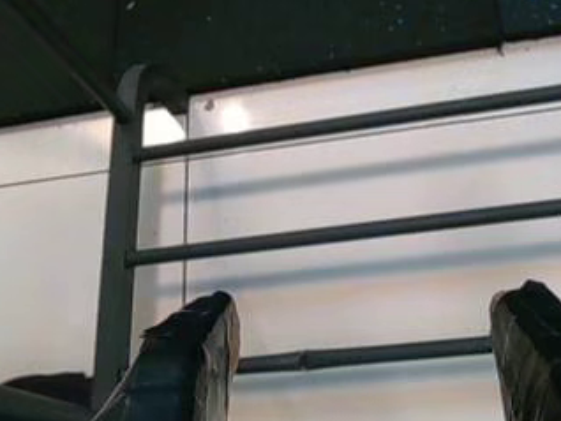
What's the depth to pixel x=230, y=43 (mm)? Depth: 790 mm.
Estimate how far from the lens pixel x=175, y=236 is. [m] Pixel x=175, y=236 sits about 0.733 m away.
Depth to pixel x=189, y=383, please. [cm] The depth is 7.7 cm.
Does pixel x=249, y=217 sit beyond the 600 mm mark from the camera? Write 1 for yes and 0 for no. 1
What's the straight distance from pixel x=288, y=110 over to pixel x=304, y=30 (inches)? The distance is about 3.5 in.
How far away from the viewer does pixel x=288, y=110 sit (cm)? Pixel x=288, y=110 sits about 75.4 cm away.
